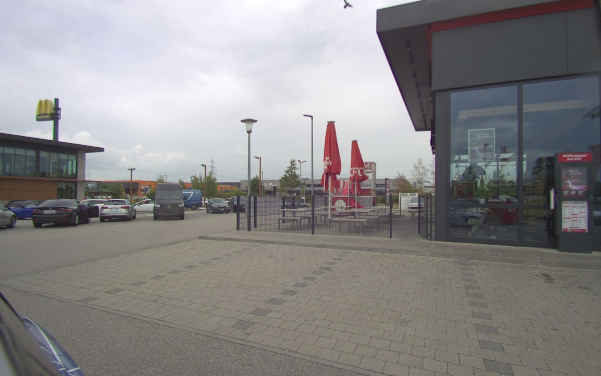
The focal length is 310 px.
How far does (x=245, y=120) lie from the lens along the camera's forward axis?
1179cm

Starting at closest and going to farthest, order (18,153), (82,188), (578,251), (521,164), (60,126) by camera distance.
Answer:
(578,251) < (521,164) < (18,153) < (82,188) < (60,126)

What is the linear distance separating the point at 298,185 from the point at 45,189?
3653cm

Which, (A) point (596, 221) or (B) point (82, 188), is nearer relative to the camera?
(A) point (596, 221)

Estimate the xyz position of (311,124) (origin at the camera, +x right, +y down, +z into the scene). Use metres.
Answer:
(0.93, -3.46, 17.93)

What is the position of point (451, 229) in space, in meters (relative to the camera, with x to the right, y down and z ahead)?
(4.18, 1.12, 8.39)

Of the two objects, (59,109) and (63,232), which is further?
(59,109)

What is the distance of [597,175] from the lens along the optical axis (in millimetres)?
6985

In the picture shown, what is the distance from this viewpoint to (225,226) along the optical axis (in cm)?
1493

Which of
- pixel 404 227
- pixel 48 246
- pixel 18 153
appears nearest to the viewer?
pixel 48 246

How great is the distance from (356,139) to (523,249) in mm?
10391

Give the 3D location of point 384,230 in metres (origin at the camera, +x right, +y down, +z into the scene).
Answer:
(3.13, 1.50, 11.03)

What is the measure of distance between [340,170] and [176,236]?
260 inches

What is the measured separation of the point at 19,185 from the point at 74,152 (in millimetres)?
8522

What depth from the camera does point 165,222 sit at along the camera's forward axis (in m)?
19.5

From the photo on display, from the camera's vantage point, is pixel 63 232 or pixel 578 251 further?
pixel 63 232

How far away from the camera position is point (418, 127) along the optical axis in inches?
881

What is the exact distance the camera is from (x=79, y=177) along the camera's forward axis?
4893cm

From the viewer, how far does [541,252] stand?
269 inches

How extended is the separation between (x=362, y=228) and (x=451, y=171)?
4.26 m

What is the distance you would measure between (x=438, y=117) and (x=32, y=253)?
486 inches

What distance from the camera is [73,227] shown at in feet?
54.0

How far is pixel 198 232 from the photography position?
473 inches
